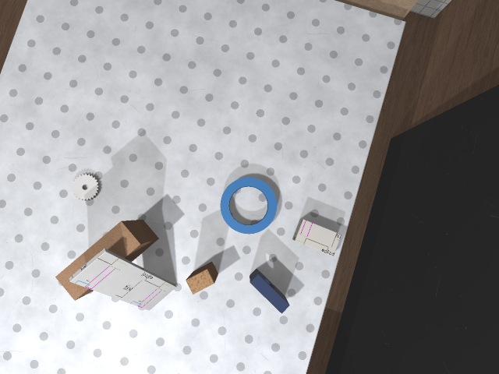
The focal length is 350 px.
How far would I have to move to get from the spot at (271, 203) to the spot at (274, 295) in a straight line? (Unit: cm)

17

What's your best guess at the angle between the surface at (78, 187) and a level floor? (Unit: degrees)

1

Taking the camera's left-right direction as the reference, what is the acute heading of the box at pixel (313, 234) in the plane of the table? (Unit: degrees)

22

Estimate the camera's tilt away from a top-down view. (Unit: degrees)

4

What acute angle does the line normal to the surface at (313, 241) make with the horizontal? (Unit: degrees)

90

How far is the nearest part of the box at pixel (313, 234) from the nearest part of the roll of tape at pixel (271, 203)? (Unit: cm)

5

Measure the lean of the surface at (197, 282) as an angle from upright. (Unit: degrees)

90

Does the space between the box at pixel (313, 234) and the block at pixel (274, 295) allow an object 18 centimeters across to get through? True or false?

False.

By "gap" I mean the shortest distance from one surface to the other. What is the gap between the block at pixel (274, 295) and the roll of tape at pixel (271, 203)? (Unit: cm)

7

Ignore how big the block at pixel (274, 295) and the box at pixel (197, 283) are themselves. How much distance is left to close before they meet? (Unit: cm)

6

